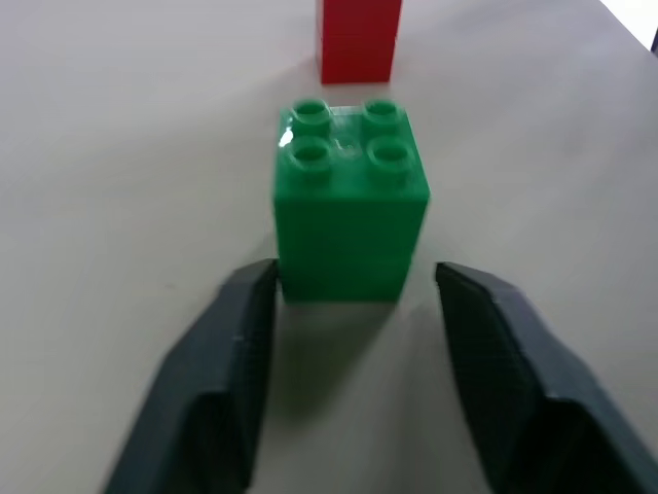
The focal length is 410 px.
> Give me the width of the cube, please.
I'd estimate 1.2 in.
> How long does the cube measure from end to end?
My estimate is 1.9 in.
> Tell me the distance from the camera to the cube.
3.2 in or so.
